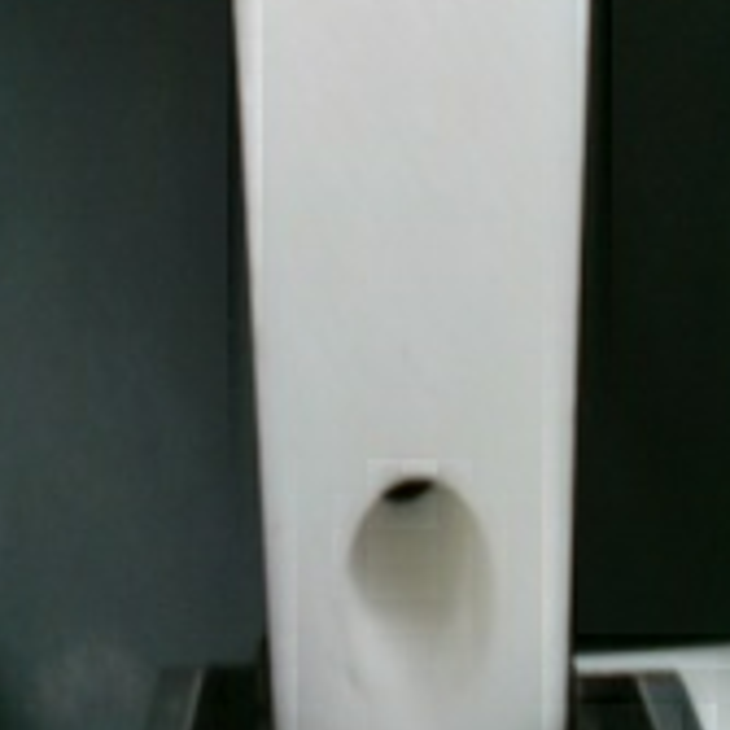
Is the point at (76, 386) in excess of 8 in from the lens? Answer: no
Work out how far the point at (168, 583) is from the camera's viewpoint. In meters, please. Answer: The depth is 0.144 m.
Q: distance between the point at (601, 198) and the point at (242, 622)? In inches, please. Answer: I'd say 3.6 in.
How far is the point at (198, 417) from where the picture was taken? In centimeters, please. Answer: Estimated at 13.7 cm.
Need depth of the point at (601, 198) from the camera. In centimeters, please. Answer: Roughly 14.4 cm from the viewpoint.
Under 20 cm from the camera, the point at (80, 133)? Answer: yes
